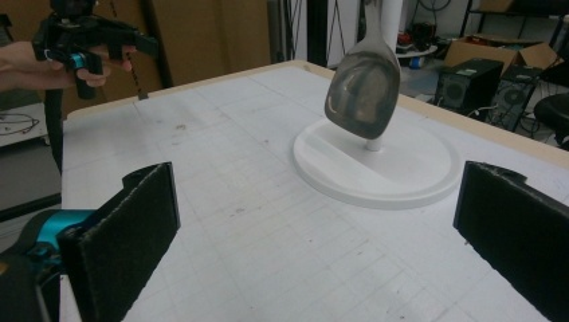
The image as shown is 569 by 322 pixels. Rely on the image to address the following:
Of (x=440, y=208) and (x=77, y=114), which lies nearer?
(x=440, y=208)

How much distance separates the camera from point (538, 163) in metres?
0.35

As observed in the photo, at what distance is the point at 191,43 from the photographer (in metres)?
1.70

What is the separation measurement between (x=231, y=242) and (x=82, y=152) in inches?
12.28

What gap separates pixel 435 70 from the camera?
2.90 m

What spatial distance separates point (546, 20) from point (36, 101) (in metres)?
4.45

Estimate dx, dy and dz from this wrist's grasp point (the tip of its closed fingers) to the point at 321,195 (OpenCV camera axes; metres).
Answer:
(0.032, 0.031, 0.207)

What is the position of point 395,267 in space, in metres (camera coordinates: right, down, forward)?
(0.091, 0.087, 0.238)

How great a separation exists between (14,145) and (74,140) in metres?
1.86

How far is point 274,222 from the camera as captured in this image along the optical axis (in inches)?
11.40

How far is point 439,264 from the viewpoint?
0.780 ft

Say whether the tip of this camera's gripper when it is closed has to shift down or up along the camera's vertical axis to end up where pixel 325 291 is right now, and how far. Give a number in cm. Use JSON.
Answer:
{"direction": "down", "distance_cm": 9.4}

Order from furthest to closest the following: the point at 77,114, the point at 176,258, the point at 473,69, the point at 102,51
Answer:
the point at 473,69 > the point at 77,114 > the point at 102,51 > the point at 176,258

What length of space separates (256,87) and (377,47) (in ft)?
1.22

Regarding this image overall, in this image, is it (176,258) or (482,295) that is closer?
(482,295)

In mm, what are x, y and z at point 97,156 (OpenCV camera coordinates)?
(-270, -7, 419)

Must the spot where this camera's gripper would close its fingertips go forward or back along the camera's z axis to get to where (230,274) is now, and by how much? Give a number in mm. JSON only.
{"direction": "forward", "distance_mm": 129}

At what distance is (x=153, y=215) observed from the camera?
0.247ft

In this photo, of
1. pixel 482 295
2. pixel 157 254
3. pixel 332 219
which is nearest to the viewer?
pixel 157 254

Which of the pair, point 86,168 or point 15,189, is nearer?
point 86,168

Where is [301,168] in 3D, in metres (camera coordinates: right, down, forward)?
(0.020, 0.009, 0.347)

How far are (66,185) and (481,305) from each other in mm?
448

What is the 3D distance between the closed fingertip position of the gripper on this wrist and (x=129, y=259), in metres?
0.07

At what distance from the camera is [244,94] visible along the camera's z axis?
0.59 metres

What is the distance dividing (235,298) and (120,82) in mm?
1449

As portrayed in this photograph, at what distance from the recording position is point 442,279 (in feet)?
0.74

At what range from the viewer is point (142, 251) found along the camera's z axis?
7.0cm
